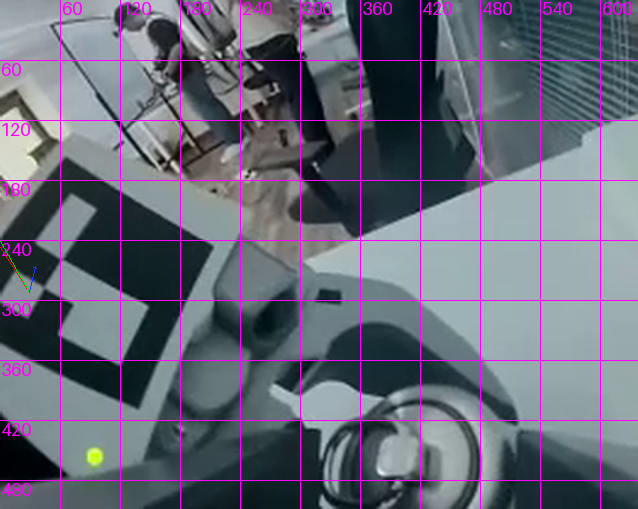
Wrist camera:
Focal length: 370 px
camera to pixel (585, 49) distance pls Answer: 51.6 centimetres
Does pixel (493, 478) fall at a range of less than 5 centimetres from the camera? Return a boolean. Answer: false
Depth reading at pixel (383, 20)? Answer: 71.8 centimetres
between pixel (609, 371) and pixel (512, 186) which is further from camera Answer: pixel (512, 186)
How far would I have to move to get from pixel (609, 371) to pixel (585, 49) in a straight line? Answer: 65.8 centimetres
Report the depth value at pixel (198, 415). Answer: 10.6 centimetres
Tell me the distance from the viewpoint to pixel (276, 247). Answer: 194.2 centimetres
